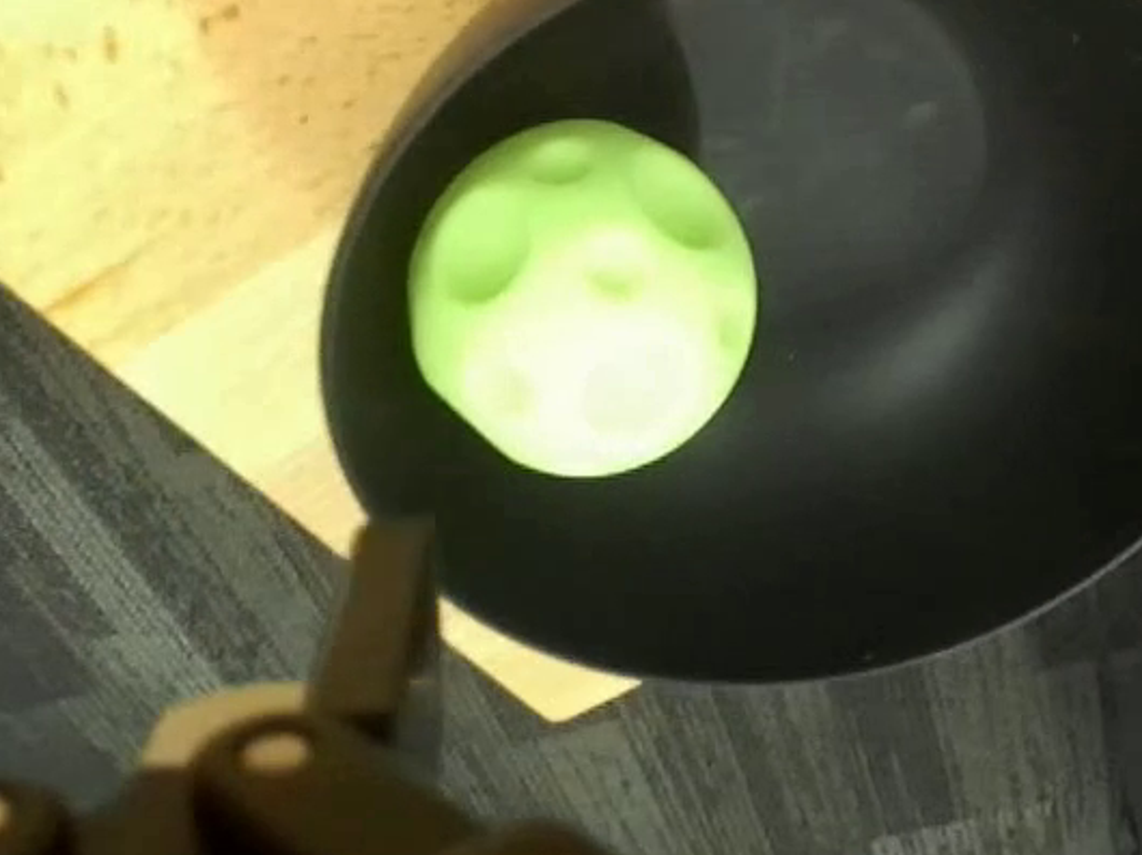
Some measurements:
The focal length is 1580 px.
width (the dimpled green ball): 0.06 meters
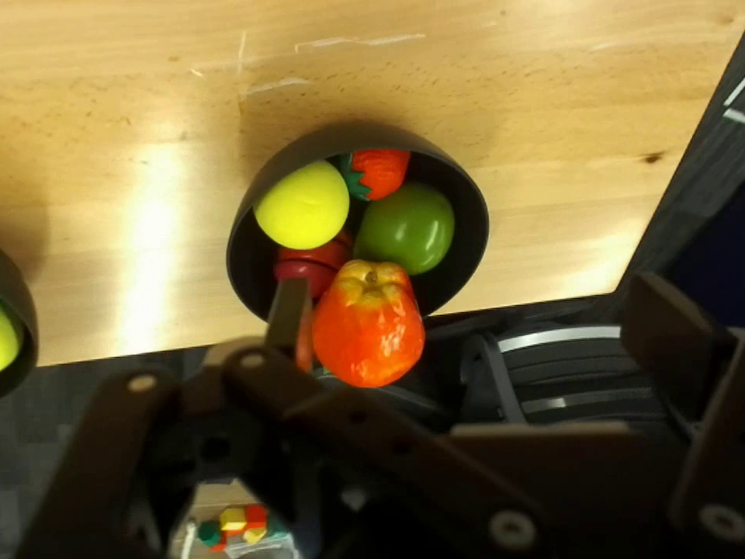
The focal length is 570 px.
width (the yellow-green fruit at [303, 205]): 0.06 meters
